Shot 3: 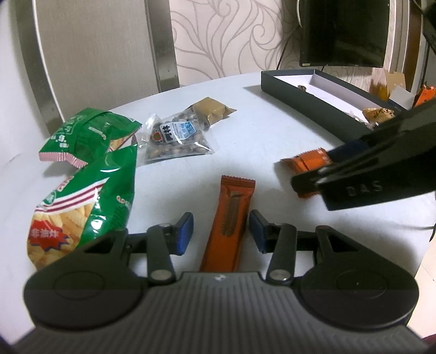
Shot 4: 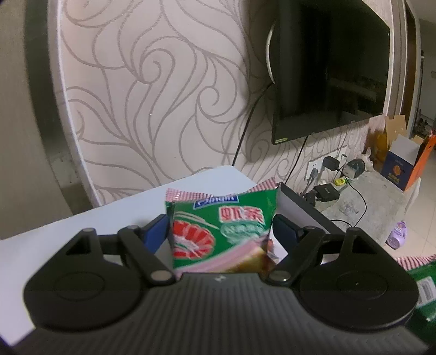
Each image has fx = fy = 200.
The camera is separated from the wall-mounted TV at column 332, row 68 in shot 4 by 50 cm.
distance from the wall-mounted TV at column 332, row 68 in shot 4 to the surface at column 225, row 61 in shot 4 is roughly 34 cm
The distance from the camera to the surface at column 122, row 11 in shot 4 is 27 cm.
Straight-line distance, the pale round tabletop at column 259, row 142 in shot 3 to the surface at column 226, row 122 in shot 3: 7 cm.
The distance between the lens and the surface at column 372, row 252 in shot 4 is 6 cm.
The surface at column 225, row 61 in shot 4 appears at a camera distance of 43 cm.
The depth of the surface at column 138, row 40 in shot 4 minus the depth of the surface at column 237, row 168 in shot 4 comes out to -28 cm.
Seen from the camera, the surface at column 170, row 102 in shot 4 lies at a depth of 42 cm.
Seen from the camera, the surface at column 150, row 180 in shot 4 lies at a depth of 48 cm.
